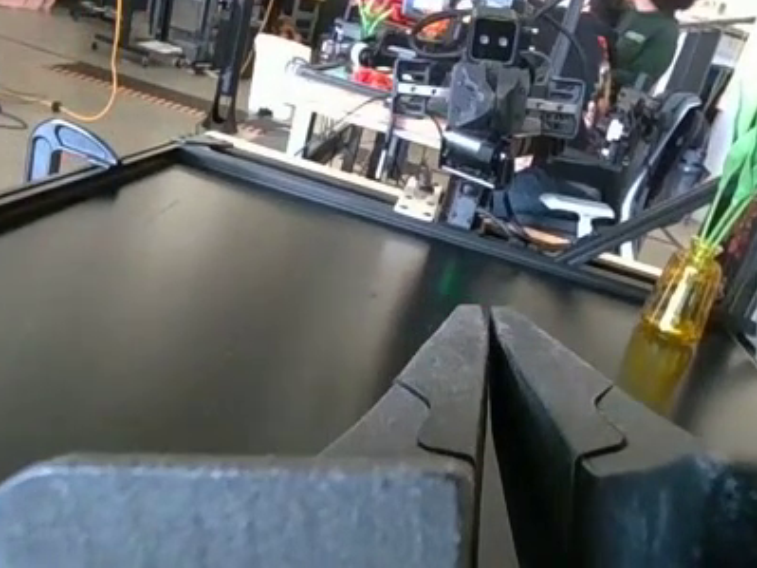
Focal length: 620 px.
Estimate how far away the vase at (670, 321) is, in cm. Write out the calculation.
True size ≈ 6.5 cm
Edge pixels: (644, 309), (701, 335)
Size in the image = √((701 − 644)² + (335 − 309)²) = 63 px
Depth = focal length × true size ÷ size in the image = 620 × 6.5 ÷ 63 = 64.0 cm
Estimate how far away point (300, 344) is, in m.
0.454
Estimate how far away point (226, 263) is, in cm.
54.2
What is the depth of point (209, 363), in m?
0.402
